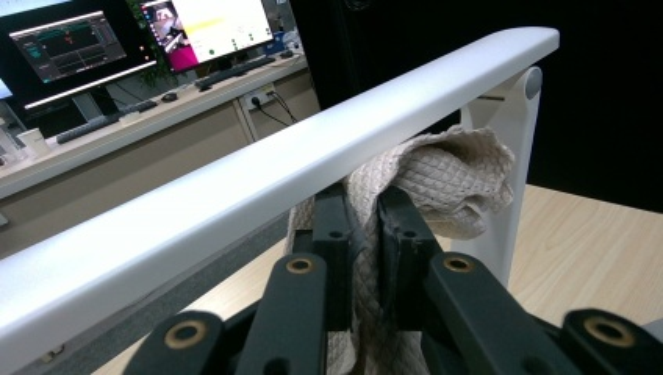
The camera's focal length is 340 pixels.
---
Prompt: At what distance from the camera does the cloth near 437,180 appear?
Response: It's roughly 11.5 cm from the lens.

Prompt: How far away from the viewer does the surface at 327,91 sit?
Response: Roughly 157.9 cm from the viewpoint.

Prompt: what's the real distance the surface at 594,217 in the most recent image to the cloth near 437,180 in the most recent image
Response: 46.5 cm

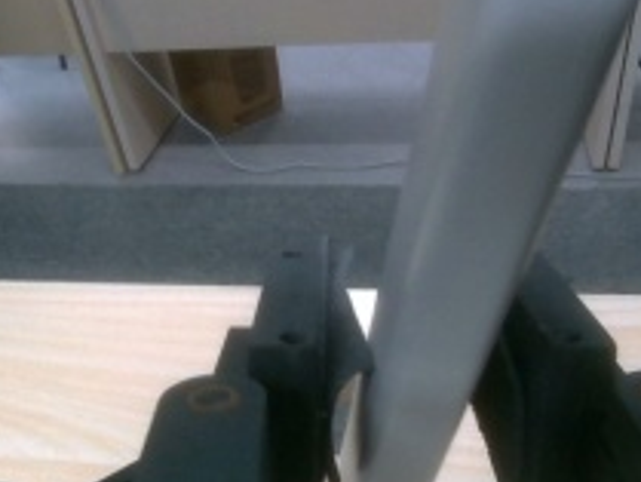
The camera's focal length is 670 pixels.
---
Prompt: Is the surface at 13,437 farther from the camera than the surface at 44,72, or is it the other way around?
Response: I'd go with the surface at 44,72.

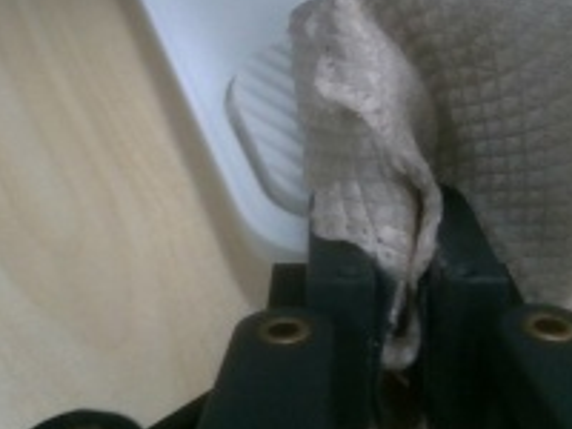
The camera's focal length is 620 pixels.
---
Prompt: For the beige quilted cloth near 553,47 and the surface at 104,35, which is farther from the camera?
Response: The surface at 104,35 is further away.

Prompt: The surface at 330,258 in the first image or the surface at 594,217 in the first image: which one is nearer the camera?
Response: I'd say the surface at 330,258 in the first image.

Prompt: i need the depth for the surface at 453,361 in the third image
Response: It's 7.4 cm away.

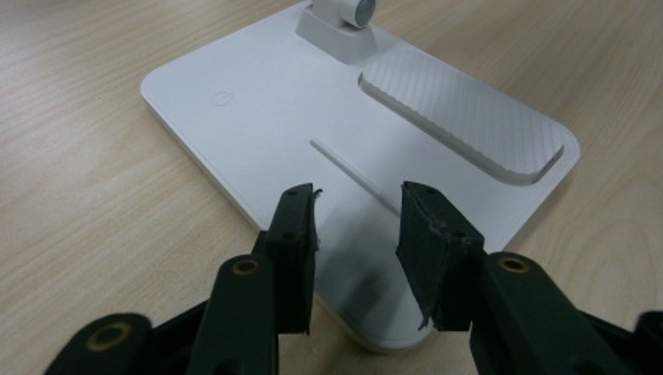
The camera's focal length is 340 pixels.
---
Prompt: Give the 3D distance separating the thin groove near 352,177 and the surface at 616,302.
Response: Approximately 10.1 cm.

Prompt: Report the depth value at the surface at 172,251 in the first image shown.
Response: 7.6 cm or so.

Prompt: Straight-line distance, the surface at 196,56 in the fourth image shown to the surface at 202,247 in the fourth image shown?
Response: Around 10.3 cm.

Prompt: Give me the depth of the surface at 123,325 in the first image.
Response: Approximately 144.7 cm.

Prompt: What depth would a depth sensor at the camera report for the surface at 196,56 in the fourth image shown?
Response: Looks like 17.3 cm.

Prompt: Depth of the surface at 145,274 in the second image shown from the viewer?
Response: It's 140.2 cm away.

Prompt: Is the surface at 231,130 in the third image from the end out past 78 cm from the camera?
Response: Yes

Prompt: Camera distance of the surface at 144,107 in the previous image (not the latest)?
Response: It's roughly 14.4 cm from the lens.

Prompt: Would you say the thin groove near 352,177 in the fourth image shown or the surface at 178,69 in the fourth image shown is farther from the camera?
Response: The surface at 178,69 in the fourth image shown is the more distant one.

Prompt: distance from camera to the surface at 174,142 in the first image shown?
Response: It's roughly 150.0 cm from the lens.

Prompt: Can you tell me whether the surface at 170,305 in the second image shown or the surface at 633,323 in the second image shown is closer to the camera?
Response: The surface at 633,323 in the second image shown, by the look of it.

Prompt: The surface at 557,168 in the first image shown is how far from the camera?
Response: Close to 118.6 cm.

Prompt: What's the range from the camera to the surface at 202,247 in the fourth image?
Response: Roughly 12.5 cm.

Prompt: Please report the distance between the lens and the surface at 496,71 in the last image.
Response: Maybe 19.7 cm.

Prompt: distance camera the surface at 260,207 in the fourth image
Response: It's 12.2 cm away.

